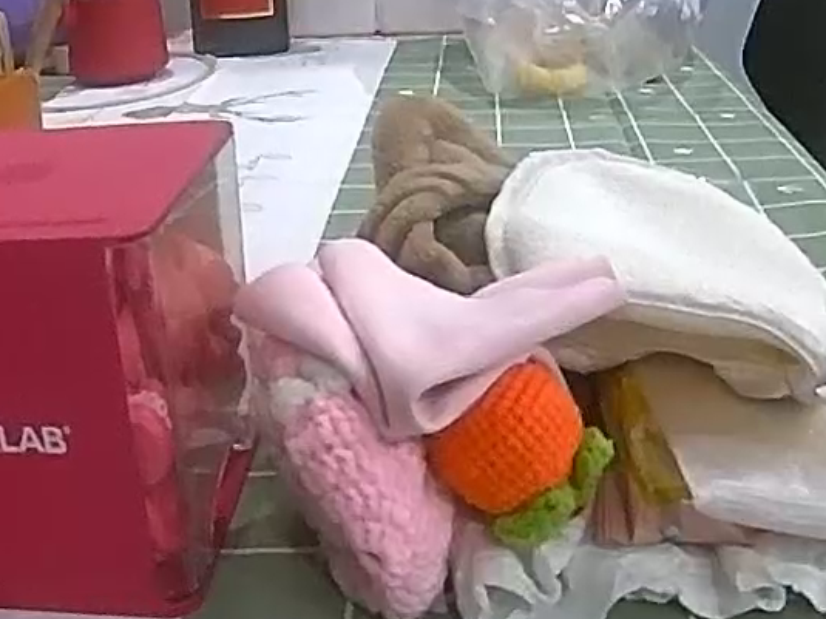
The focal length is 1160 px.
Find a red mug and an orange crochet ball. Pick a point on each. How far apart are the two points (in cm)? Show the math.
Red mug: pixel (115, 16), depth ≈ 99.3 cm
Orange crochet ball: pixel (501, 454), depth ≈ 31.2 cm
Gap in the image plane ≈ 46.9 cm
Depth gap = 99.3 − 31.2 = 68.1 cm
Distance = √(gap in the image plane² + depth gap²) = √(46.9² + 68.1²) = 82.7 cm
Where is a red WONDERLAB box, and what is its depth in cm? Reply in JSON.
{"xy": [3, 323], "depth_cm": 29.2}
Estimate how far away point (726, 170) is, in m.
0.74
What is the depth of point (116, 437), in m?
0.31
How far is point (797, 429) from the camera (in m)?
0.34
